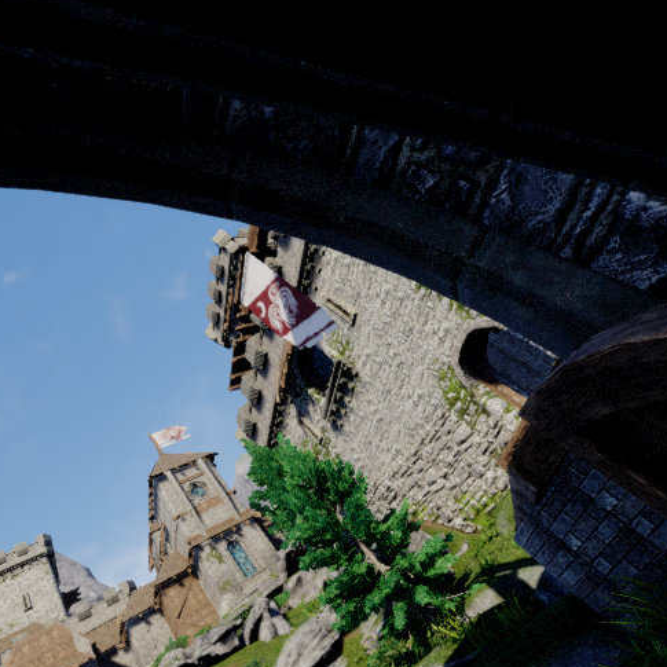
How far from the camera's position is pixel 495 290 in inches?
95.2

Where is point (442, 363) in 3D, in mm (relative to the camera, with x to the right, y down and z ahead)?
(4642, 1296, 18715)

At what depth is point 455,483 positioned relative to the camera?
18.5m

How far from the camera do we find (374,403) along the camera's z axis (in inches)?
877

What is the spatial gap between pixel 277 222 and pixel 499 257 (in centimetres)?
146

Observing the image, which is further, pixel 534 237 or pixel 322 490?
pixel 322 490

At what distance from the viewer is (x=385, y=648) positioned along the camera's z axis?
34.1 ft

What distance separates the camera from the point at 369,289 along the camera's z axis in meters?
21.2

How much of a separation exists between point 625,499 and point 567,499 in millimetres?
830

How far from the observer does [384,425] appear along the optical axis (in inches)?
867

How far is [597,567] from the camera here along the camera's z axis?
16.8 ft

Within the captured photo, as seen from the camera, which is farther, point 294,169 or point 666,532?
point 666,532

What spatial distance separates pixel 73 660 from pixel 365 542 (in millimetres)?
35406

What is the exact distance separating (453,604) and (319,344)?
50.1 feet

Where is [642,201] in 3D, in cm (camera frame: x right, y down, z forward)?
(142, -60, 205)

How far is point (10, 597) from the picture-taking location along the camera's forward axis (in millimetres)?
53994

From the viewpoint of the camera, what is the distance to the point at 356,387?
23.1m

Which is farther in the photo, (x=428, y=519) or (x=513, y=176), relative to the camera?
(x=428, y=519)

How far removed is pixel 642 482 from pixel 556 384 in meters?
0.46

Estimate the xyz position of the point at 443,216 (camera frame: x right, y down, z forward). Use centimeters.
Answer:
(65, -69, 264)

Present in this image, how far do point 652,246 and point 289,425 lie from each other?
27.8 metres

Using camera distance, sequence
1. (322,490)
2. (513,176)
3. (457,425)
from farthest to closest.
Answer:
(457,425) → (322,490) → (513,176)

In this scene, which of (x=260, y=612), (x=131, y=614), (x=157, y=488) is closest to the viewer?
(x=260, y=612)
